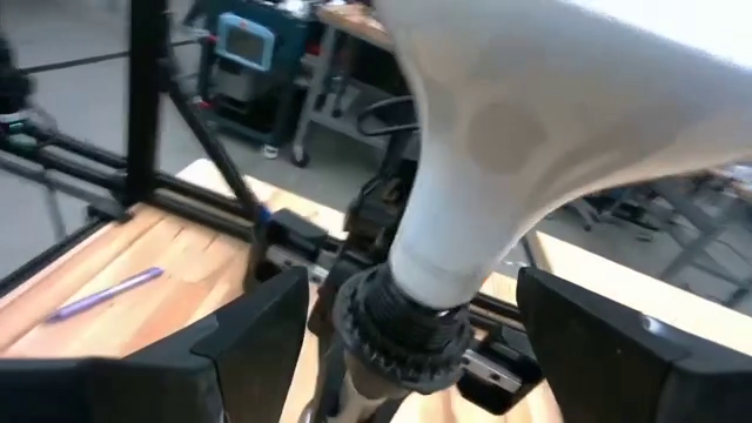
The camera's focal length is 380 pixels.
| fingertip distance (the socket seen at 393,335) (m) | 0.033 |
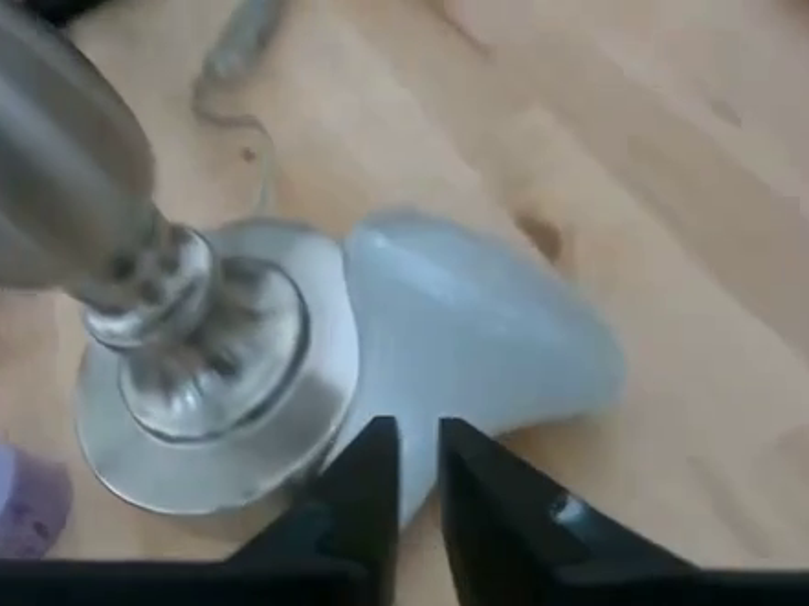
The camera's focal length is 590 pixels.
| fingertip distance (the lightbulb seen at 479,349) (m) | 0.064 |
